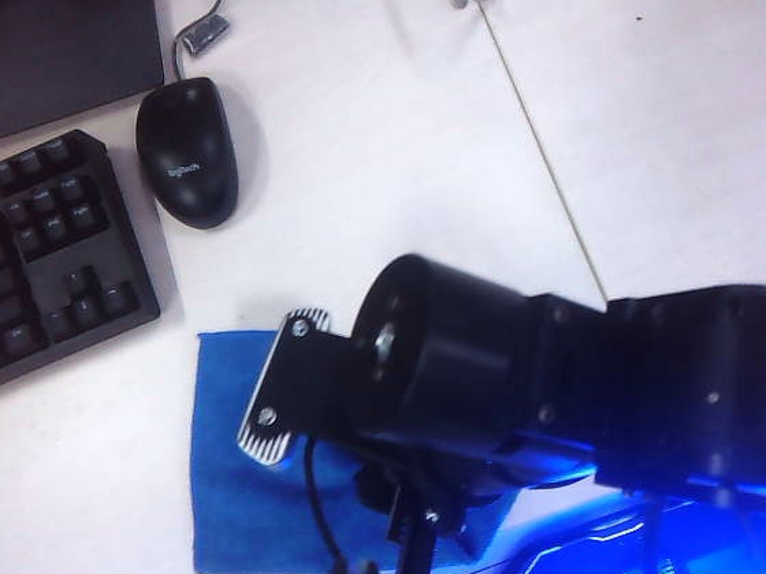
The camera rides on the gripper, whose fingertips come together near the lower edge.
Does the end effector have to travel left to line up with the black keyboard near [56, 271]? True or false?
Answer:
True
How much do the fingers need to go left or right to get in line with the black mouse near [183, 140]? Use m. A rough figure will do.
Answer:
Should be 0.15 metres to the left.
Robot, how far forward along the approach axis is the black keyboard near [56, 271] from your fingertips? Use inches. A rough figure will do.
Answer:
12 inches in the pointing direction.
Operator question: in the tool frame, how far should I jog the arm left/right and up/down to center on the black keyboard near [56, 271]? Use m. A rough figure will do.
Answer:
The alignment correction needed for the black keyboard near [56, 271] in the gripper frame is 0.23 metres to the left and 0.09 metres down.
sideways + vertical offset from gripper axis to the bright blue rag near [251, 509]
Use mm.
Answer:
The sideways and vertical offset from the gripper's axis to the bright blue rag near [251, 509] is 96 millimetres to the left and 210 millimetres down.
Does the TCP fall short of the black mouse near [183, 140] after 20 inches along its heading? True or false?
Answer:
False
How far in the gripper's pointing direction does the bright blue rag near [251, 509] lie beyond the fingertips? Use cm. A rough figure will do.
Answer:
That'd be 22 centimetres.
